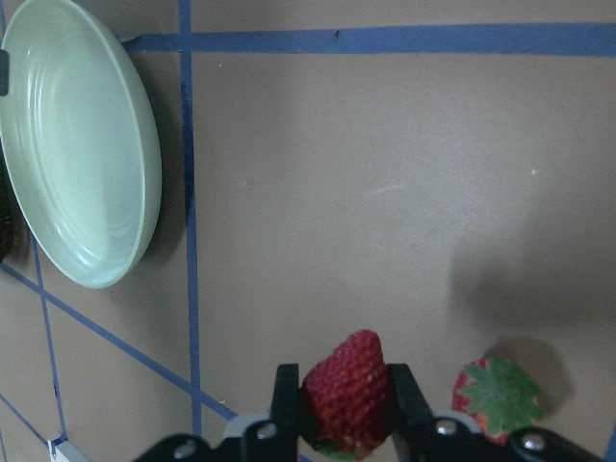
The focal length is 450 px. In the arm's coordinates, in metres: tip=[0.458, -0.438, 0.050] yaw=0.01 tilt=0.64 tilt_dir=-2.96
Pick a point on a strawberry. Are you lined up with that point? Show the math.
Strawberry: at (347, 419)
Going straight down, the gripper lands at: (408, 337)
Gap right in the image ≈ 0.018 m, after correcting for the viewing angle (in raw pixels, the point is left of the landing spot)
Gap up in the image ≈ 0.011 m, after correcting for the viewing angle (in raw pixels, the point is below the landing spot)
Image right, in the arm's axes = (cos(yaw), sin(yaw)) = (cos(0.01), sin(0.01)) = (1.000, 0.010)
Image up, in the arm's axes = (-sin(yaw), cos(yaw)) = (-0.010, 1.000)
Move = gap right × image right + gap up × image up = 0.018 × (1.000, 0.010) + 0.011 × (-0.010, 1.000) = (0.018, 0.011) m
New position = tip + move = (0.458, -0.438) + (0.018, 0.011) = (0.476, -0.427) m
Length of the move = √(0.018² + 0.011²) = 0.021 m
Lined up (within 0.02 m)? 0.021 ≥ 0.02, so no
